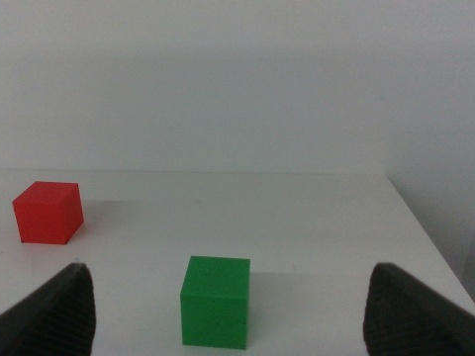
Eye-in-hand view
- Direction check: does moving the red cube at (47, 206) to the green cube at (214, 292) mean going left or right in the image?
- right
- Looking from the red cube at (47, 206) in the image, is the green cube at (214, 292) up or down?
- down
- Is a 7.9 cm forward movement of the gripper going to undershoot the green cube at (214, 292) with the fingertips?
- yes
